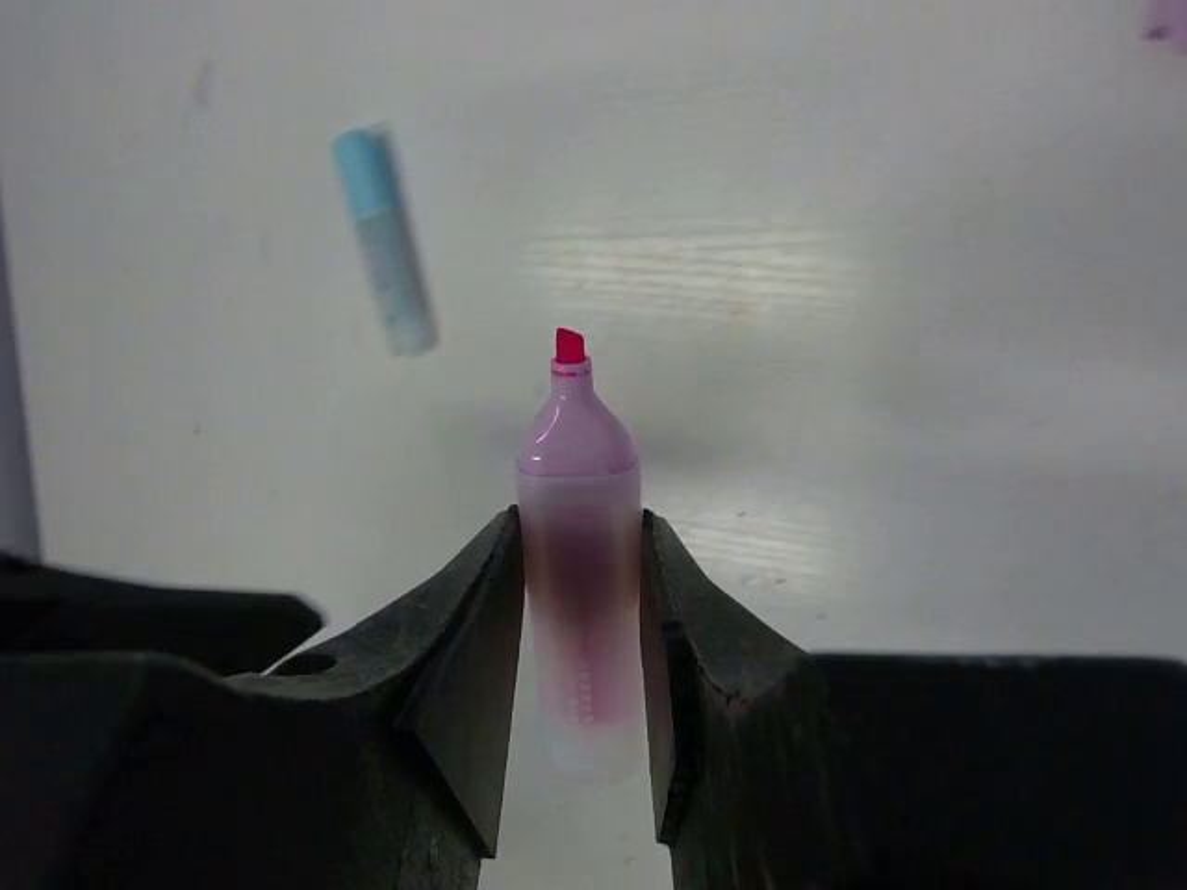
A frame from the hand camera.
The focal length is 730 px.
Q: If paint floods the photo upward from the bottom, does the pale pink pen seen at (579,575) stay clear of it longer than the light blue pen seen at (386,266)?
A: no
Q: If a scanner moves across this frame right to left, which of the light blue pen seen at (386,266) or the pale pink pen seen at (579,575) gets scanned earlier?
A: the pale pink pen
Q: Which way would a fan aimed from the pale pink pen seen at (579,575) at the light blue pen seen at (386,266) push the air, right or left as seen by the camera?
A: left
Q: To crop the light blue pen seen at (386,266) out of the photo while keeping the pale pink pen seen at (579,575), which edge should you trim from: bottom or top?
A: top
